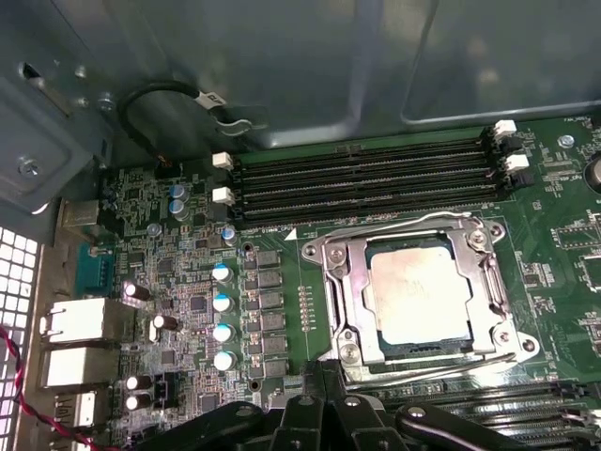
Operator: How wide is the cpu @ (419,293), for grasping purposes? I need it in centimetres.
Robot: I'd estimate 4.9 cm.
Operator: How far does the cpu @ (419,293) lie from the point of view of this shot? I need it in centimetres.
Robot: Its depth is about 17.4 cm.
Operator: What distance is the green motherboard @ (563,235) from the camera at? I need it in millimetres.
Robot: About 187 mm.
